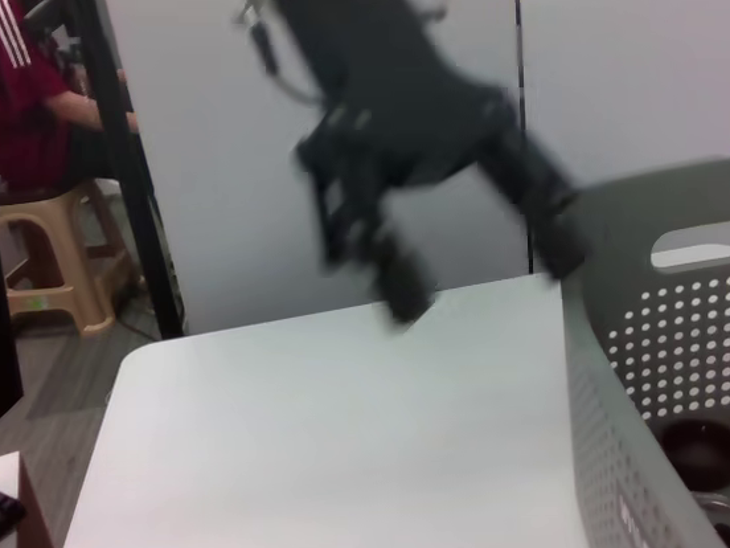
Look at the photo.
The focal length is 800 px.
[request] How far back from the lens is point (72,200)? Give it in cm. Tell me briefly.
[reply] Looking through the camera, point (72,200) is about 232.0 cm away.
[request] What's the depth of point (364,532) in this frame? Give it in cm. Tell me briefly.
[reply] Point (364,532) sits 49.5 cm from the camera.
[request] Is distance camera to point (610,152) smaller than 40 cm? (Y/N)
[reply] N
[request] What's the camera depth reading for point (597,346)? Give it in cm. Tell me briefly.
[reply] From where the picture was taken, point (597,346) is about 35.6 cm away.
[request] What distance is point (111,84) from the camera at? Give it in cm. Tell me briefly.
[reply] Point (111,84) appears at a camera distance of 109.2 cm.
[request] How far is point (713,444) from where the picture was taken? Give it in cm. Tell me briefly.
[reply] Along the camera's viewing axis, point (713,444) is 49.4 cm out.
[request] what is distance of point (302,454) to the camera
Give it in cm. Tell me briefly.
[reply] Point (302,454) has a depth from the camera of 57.2 cm.
